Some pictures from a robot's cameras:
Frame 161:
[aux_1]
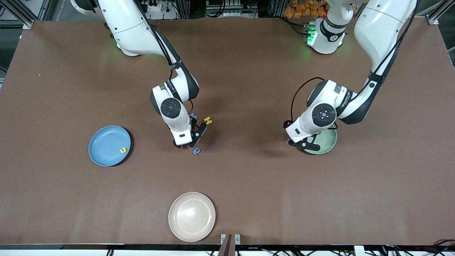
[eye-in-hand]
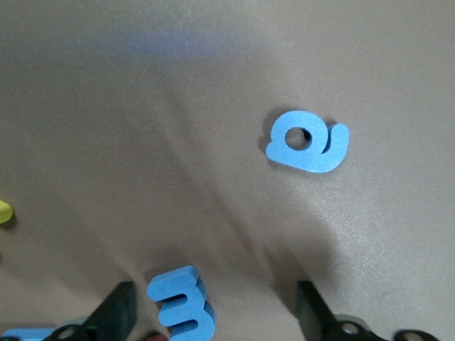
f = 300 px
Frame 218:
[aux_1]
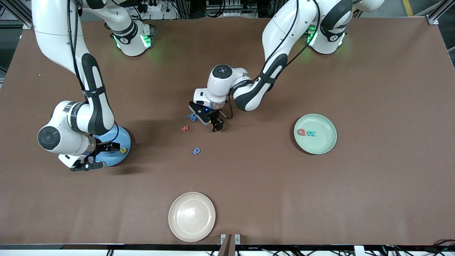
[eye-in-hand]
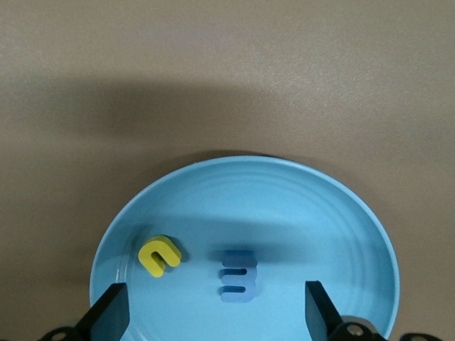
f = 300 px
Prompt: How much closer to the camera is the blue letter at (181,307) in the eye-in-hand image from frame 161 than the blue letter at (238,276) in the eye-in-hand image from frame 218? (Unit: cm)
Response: 6.2

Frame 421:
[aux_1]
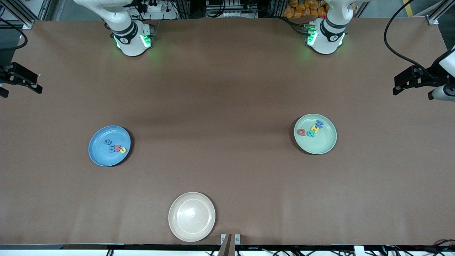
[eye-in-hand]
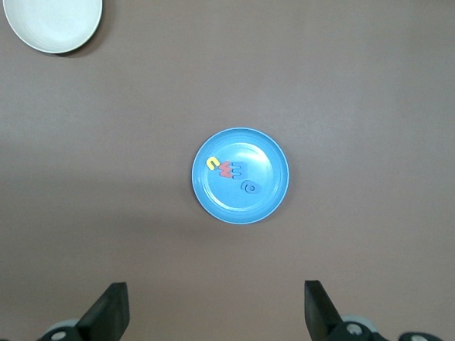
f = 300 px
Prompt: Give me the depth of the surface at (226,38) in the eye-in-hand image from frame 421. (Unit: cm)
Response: 61.2

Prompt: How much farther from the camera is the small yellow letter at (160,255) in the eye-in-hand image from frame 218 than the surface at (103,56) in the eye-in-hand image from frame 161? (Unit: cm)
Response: 7.3

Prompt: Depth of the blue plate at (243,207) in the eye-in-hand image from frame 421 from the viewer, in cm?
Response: 62.8

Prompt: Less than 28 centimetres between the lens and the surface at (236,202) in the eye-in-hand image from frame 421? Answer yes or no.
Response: No

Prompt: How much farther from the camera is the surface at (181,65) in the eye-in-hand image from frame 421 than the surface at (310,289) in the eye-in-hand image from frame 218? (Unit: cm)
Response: 48.6

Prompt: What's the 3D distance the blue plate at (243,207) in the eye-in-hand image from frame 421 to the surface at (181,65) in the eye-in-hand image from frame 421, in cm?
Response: 31.9

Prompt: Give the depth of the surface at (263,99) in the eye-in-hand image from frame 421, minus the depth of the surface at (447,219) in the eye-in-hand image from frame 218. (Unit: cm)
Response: 42.0

